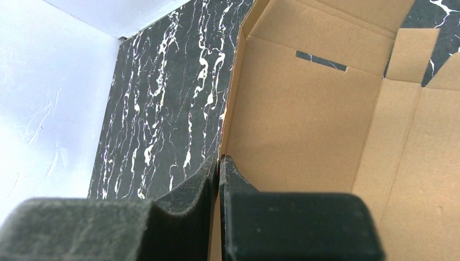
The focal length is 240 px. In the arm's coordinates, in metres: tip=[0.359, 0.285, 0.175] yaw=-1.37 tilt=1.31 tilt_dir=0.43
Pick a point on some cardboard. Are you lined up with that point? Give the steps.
Cardboard: at (331, 130)
Going straight down, the gripper lands at: (252, 169)
Offset right in the picture ~ 0.046 m
Offset up in the picture ~ 0.036 m
Picture right, in the arm's axes = (cos(yaw), sin(yaw)) = (cos(-1.37), sin(-1.37)) = (0.199, -0.980)
Picture up, in the arm's axes = (-sin(yaw), cos(yaw)) = (0.980, 0.199)
Move = offset right * picture right + offset up * picture up = 0.046 * (0.199, -0.980) + 0.036 * (0.980, 0.199) = (0.044, -0.038) m
Target = tip + move = (0.359, 0.285) + (0.044, -0.038) = (0.403, 0.247) m
Length of the move = sqrt(0.044**2 + (-0.038)**2) = 0.058 m
Lined up (within 0.02 m)? 0.058 >= 0.02, so no
